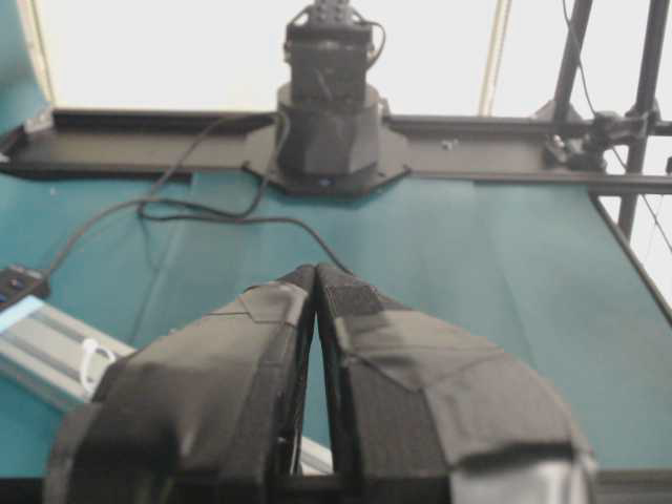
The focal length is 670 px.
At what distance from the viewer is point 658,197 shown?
0.800 m

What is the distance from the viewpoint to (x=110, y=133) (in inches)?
35.69

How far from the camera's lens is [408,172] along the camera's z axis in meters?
0.811

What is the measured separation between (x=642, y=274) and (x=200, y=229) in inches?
17.76

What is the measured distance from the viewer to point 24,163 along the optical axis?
2.690 feet

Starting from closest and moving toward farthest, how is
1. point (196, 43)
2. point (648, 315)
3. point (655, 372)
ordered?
point (655, 372), point (648, 315), point (196, 43)

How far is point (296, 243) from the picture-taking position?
69.1cm

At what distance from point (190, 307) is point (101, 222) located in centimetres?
18.5

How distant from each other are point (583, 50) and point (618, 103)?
94 millimetres

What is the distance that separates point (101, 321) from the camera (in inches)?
22.95

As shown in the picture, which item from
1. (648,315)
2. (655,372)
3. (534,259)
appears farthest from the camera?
(534,259)

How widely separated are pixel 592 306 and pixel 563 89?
1.361 ft

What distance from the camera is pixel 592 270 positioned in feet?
2.178

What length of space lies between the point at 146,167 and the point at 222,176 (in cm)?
9.6

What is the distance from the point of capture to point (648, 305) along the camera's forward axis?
24.35 inches

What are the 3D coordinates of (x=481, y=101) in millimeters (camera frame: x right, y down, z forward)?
(367, -336, 1549)

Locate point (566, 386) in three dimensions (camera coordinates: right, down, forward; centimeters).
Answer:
(19.3, 11.1, 52.9)

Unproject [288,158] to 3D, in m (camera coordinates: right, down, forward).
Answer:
(-0.041, -0.104, 0.789)

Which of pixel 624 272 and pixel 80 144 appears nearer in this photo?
pixel 624 272

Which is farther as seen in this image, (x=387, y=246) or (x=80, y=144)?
(x=80, y=144)

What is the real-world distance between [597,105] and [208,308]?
2.061 feet

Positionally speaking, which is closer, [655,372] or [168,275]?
[655,372]

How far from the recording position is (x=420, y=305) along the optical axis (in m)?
0.611
